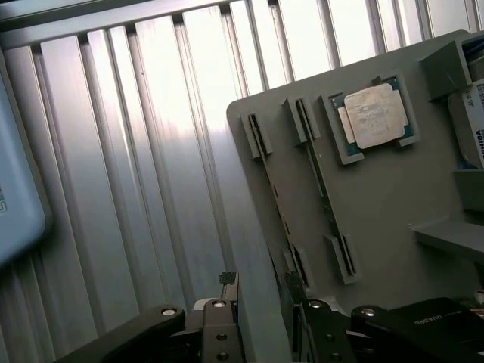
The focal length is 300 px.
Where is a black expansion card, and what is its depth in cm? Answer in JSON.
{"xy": [439, 321], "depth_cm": 18.9}
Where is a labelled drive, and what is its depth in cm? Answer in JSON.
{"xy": [472, 125], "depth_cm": 21.2}
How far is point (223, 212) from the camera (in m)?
0.24
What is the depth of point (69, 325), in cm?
24.8
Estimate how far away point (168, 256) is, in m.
0.25
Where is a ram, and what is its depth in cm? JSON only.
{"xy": [278, 201], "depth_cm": 23.3}
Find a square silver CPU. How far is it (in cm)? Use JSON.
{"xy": [373, 114], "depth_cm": 22.3}
